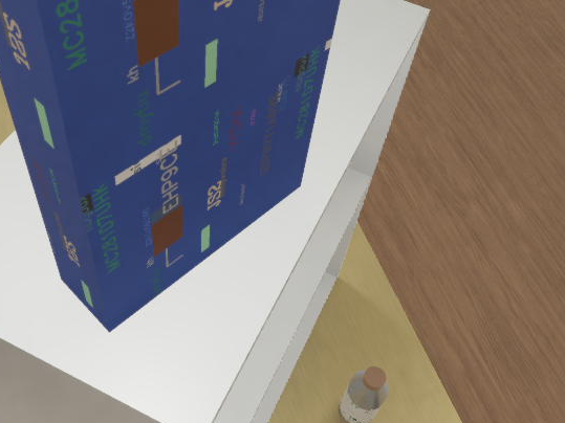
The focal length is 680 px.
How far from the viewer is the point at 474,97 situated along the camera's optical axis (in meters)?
2.591

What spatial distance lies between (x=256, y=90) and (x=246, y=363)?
432mm

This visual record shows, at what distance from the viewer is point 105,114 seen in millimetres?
317

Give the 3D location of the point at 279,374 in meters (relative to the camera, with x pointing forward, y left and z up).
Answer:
(1.053, 0.005, -0.251)

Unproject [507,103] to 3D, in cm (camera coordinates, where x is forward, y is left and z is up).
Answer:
(259.4, -85.0, 41.0)

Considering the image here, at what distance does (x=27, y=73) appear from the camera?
29.7cm

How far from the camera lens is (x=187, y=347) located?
0.474 m

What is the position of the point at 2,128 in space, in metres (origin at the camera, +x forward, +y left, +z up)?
(1.289, 0.540, 0.161)

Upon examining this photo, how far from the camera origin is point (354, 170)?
947 millimetres

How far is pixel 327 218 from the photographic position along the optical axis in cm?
89.4

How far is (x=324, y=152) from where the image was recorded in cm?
59.2

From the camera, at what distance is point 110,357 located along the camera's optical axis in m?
0.463

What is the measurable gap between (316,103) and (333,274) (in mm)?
708

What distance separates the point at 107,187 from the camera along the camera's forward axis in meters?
0.357
